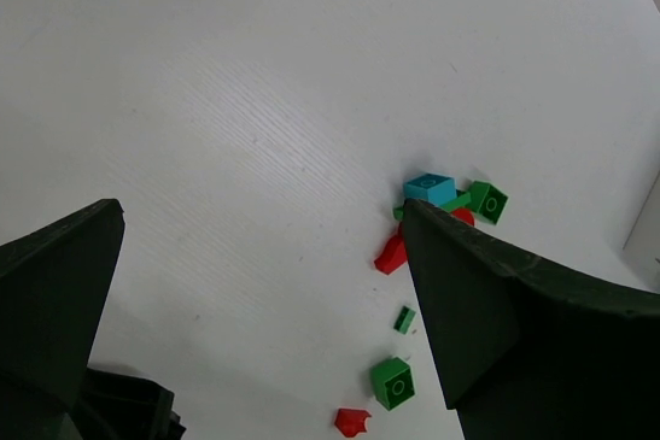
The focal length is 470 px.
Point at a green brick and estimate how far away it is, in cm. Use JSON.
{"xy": [390, 376], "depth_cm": 41.9}
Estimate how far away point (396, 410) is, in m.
0.454
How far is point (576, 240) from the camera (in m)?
0.548
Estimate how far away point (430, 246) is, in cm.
12.5
